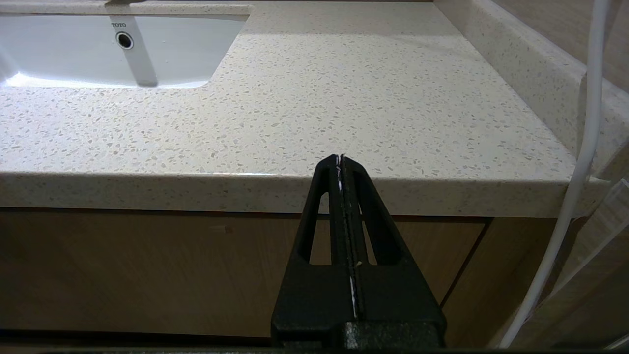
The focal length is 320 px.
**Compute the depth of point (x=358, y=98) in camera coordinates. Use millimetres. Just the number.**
299

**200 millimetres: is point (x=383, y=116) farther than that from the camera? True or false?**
true

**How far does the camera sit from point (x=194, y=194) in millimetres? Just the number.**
232

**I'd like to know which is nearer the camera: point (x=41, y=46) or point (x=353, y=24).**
point (x=353, y=24)

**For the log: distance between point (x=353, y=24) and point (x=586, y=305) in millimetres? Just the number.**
421

